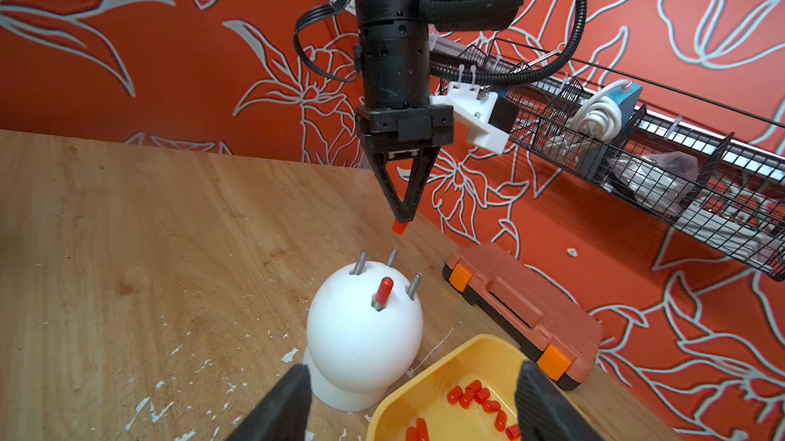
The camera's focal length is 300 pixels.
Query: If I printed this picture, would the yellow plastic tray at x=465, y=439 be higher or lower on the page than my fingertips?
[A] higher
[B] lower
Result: B
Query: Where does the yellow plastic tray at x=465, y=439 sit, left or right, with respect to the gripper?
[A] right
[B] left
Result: A
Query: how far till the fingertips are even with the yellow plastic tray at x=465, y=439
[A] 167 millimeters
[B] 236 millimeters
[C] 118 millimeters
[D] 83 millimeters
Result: C
